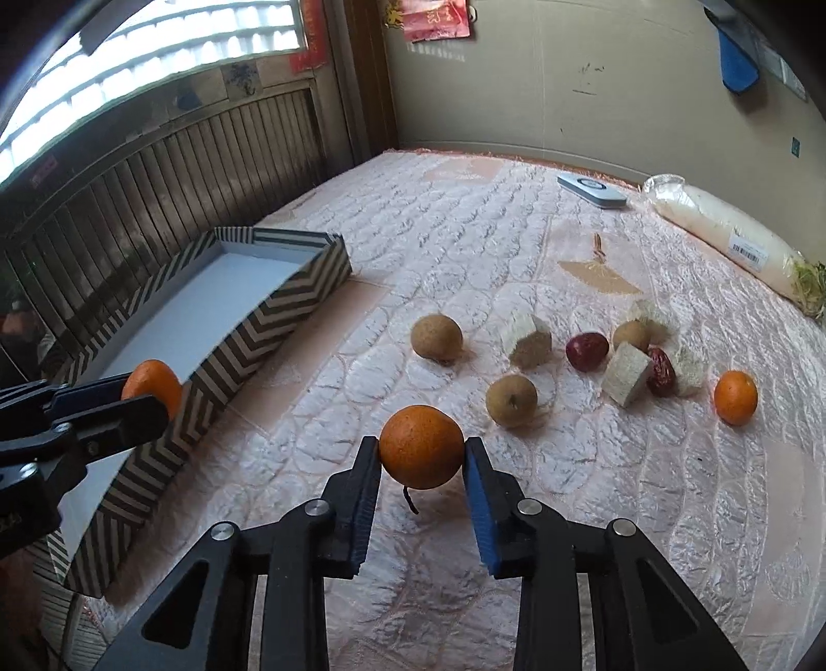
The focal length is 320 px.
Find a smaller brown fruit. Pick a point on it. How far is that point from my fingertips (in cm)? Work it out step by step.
Where the fingertips would meet: at (417, 455), depth ≈ 12.9 cm
Smaller brown fruit: at (511, 399), depth ≈ 13.7 cm
Ahead = object depth − fingertip depth = 13.7 − 12.9 = 0.8 cm
Right of the fingertips ≈ 4.2 cm
Down from the fingertips ≈ -2.2 cm
Distance = √(ahead² + right² + down²) = √(0.8² + 4.2² + (-2.2)²) = 4.8 cm
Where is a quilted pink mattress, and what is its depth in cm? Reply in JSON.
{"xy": [474, 238], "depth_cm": 26.7}
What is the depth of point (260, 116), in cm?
38.7
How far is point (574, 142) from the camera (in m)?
0.501
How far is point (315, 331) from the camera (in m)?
0.207
